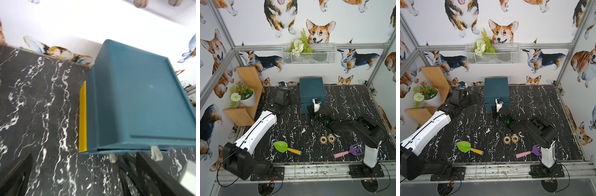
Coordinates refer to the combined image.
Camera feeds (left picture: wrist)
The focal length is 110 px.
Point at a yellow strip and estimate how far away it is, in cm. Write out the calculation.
Position in the image: (82, 118)
Edge pixels: (82, 84), (82, 151)
Size in pixels = 151 - 84 = 67 px
Real size: about 20.2 cm
Depth = focal length * real size / size in pixels = 110 * 20.2 / 67 = 33.2 cm
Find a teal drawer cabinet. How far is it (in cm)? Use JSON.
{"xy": [140, 101], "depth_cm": 19.0}
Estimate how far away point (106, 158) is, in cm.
34.8
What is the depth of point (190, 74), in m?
0.58
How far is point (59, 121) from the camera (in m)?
0.36
